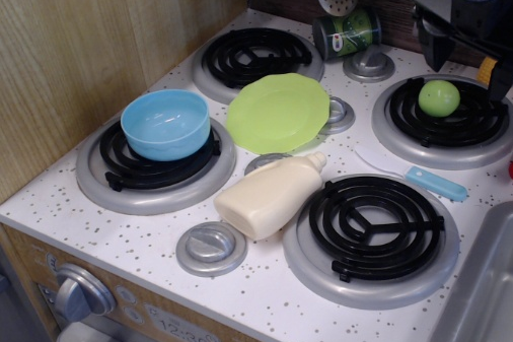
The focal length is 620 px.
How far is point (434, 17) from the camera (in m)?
0.445
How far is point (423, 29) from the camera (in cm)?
45.0
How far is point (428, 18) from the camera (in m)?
0.446
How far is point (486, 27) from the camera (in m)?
0.405
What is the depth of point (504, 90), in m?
0.453
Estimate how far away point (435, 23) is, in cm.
44.8
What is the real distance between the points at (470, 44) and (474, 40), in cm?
2.2
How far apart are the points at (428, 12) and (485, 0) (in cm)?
7.3
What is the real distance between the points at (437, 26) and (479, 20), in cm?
5.1
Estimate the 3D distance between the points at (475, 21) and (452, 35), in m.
0.044
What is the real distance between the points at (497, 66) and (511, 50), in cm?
1.9
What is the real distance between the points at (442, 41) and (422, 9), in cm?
3.7
